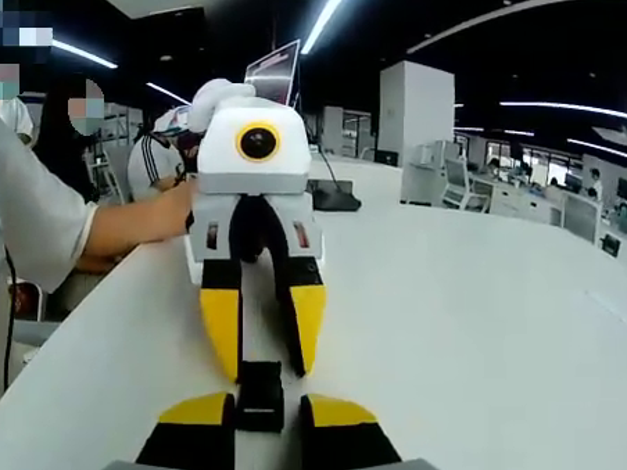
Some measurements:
please estimate depth for the spot at pixel (232, 291)
Report lengths in centimetres.
15.6 centimeters

Estimate depth: the black buckle near (260, 394). Report lengths in centimetres.
12.0 centimeters

The spot at pixel (283, 111) is how far from the camera in centimetres?
18.1 centimeters

What's the distance from my viewpoint to the spot at pixel (225, 426) in centimetres?
7.5 centimeters

How far is the spot at pixel (454, 172) from where the picture was taken in centimetres?
331.7 centimeters

